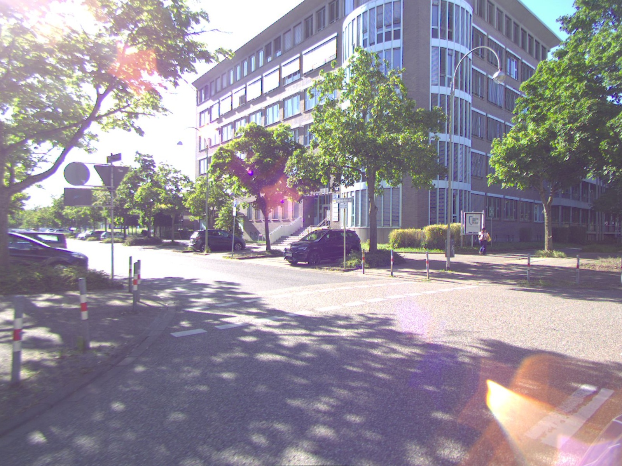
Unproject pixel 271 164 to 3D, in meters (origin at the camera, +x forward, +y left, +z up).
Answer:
(21.37, 2.18, 3.64)

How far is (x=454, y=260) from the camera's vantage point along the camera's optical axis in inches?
704

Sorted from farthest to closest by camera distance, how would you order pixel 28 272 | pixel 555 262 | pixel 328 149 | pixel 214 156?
1. pixel 214 156
2. pixel 555 262
3. pixel 328 149
4. pixel 28 272

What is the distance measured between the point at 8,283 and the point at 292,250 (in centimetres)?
1077

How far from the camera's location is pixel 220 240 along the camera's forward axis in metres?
28.3

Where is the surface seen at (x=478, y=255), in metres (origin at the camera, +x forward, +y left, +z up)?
(21.03, -9.17, -1.17)

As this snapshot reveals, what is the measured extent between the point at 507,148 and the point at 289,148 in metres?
11.7

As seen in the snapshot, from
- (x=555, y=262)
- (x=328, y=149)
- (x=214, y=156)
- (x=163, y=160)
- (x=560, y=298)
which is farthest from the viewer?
(x=163, y=160)

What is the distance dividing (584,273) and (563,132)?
556cm

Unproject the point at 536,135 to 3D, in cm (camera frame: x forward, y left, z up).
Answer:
(1805, -1065, 442)

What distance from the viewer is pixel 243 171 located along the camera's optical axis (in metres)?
23.8

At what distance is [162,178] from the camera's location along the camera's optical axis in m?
36.4

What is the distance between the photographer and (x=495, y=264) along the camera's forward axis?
16.5 m

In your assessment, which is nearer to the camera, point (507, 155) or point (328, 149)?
point (328, 149)

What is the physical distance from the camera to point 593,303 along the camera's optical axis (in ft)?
27.5

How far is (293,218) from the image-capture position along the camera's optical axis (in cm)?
4064

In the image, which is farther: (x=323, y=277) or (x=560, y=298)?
(x=323, y=277)

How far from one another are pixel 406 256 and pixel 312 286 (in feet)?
34.3

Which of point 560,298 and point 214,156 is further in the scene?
point 214,156

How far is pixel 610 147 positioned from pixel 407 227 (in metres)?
14.0

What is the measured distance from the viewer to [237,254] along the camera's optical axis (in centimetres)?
2351

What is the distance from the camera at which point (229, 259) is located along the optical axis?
71.2 ft

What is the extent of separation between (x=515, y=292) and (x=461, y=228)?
1609cm
